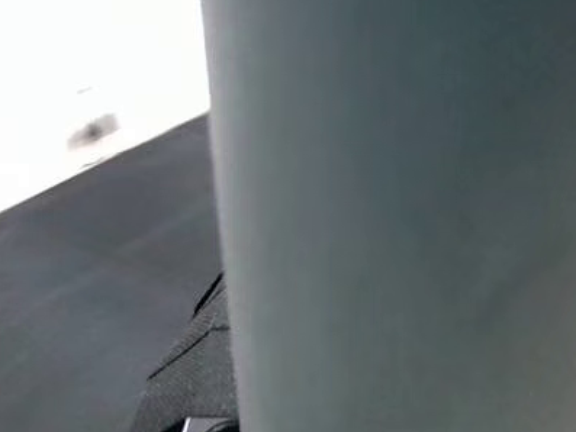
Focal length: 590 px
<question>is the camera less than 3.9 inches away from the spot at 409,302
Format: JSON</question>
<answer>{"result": true}</answer>
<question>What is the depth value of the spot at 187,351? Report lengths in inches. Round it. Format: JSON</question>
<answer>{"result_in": 3}</answer>
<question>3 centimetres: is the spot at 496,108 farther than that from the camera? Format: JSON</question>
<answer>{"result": true}</answer>
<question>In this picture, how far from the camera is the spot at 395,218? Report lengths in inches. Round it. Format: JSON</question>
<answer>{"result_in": 2}</answer>
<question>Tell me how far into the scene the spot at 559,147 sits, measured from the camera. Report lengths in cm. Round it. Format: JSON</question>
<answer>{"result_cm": 4}</answer>
